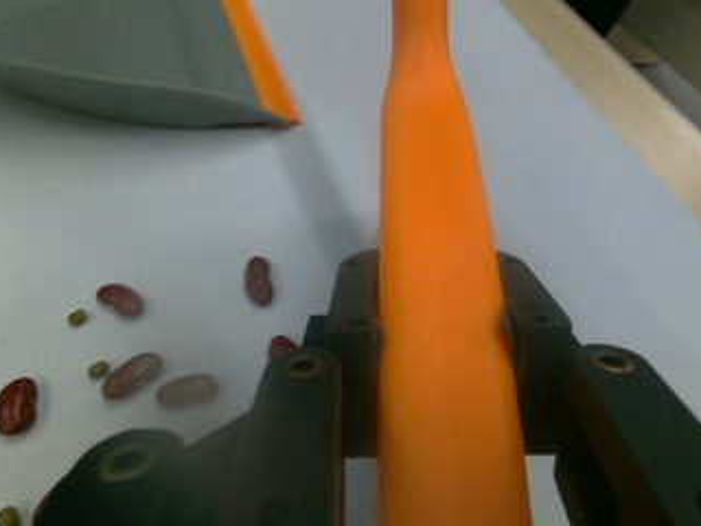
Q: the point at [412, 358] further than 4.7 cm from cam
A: Yes.
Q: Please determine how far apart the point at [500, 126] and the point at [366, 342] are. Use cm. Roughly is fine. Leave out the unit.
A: 19
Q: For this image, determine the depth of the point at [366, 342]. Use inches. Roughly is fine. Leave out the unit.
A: 3
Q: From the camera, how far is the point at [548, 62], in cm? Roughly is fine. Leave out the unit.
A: 28
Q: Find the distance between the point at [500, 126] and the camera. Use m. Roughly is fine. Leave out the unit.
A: 0.23
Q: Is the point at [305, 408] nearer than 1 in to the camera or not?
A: No.
